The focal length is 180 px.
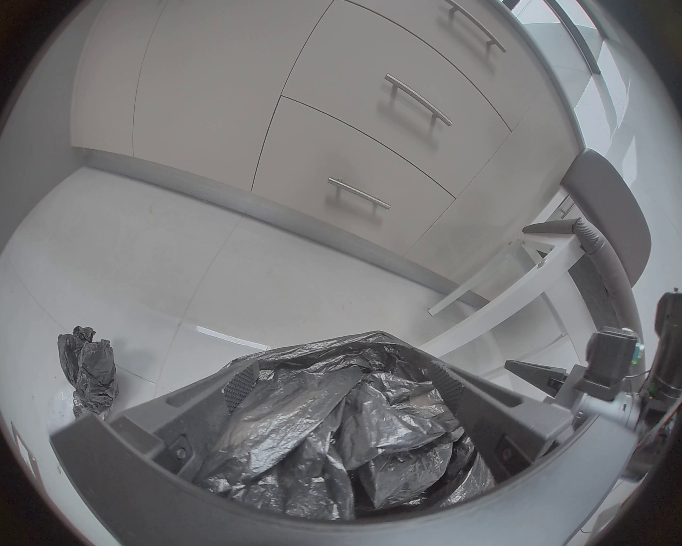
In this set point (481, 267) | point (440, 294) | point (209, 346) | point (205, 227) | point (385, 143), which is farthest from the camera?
point (440, 294)

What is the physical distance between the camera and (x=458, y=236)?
0.486 m

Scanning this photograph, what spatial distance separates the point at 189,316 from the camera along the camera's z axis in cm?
26.4

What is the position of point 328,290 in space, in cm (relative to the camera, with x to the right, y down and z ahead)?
(-3.3, 4.4, 46.7)

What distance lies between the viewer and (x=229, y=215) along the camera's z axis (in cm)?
46.1

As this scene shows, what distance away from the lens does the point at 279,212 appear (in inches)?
19.05

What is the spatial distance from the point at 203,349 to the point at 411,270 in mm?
654

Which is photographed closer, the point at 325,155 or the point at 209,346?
the point at 209,346

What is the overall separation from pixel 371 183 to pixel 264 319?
0.366 meters

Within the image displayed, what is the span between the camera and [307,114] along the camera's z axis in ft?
0.901

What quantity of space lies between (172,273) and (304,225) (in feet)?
1.176

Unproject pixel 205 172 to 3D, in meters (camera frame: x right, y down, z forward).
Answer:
(-0.316, -0.235, 0.336)

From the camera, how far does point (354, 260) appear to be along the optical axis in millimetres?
604

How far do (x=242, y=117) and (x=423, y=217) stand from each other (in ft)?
1.552

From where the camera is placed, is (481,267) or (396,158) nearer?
(396,158)

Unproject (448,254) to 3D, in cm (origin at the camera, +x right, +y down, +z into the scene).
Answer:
(34.5, -6.0, 53.7)

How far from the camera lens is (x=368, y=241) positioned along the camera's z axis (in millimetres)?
544

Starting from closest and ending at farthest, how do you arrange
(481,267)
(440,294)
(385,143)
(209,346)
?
(209,346) → (385,143) → (481,267) → (440,294)

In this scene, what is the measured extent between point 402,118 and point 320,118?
6.13 inches

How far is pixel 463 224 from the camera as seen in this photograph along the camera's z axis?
0.453 metres

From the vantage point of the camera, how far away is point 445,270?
0.589 m

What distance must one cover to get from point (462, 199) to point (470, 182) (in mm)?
50

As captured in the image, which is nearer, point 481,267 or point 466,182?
point 466,182
